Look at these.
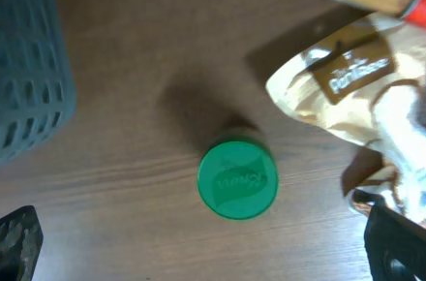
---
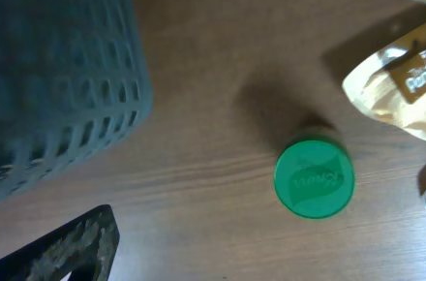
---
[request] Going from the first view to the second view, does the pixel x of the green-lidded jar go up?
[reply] yes
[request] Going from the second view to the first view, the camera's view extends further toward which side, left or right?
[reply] right
